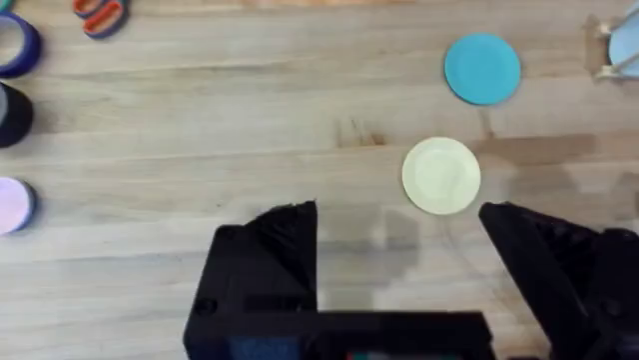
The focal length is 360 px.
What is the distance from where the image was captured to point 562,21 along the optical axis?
0.57m

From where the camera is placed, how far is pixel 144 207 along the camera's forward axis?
525mm

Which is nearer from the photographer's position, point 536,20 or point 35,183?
point 35,183

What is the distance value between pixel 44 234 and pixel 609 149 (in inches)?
33.05

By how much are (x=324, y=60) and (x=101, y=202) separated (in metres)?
0.39

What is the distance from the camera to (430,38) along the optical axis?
0.56m

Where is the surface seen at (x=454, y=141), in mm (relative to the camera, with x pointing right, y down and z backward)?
(205, -63, -541)

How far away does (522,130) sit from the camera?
54.9 centimetres

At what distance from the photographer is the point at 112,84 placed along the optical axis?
54.7 cm

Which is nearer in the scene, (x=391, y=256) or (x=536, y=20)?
(x=391, y=256)

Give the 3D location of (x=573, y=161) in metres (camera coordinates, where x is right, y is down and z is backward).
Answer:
(0.385, -0.033, -0.545)

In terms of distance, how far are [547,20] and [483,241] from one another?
14.31 inches

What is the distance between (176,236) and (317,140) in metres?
0.25

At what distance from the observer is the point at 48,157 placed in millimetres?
531

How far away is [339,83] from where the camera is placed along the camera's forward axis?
553mm

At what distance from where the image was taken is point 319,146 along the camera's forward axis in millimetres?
540

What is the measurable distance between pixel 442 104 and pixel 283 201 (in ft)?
0.93

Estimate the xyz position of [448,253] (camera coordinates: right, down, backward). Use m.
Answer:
(0.191, 0.101, -0.526)

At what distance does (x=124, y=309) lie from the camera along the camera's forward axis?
0.51m

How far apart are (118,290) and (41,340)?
12.1cm

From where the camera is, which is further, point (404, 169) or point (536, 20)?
point (536, 20)
